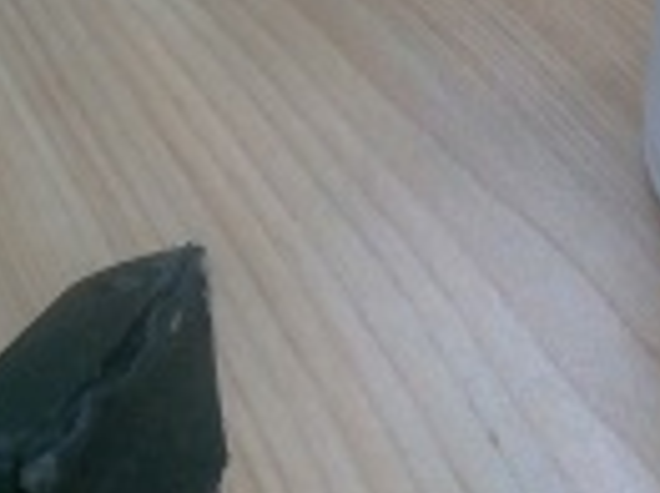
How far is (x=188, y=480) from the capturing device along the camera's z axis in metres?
0.09

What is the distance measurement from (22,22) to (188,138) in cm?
5.8

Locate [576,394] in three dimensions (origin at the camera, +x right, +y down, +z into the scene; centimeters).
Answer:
(4.4, 2.6, 18.9)

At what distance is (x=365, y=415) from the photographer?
195mm

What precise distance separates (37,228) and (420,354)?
85 mm

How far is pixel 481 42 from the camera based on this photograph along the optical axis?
24.0 centimetres

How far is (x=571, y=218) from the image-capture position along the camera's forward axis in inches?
8.25

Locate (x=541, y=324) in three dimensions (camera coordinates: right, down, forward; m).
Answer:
(0.039, 0.014, 0.198)

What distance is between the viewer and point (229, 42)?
0.831 ft

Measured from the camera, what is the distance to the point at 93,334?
0.08 m

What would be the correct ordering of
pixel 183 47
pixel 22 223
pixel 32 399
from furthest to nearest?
pixel 183 47, pixel 22 223, pixel 32 399

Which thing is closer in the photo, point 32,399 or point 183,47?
point 32,399

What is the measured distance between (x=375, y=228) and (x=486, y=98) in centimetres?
3.9

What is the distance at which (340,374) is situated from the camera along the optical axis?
200 mm

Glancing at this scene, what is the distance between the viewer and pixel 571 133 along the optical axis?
0.22 meters

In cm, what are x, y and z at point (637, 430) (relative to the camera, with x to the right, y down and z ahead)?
(5.3, 3.2, 18.3)

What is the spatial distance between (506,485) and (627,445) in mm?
22

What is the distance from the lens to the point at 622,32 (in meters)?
0.23

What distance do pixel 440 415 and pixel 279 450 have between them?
2.9 centimetres

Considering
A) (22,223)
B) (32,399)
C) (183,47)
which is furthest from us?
(183,47)

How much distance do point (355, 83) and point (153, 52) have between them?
0.157 feet
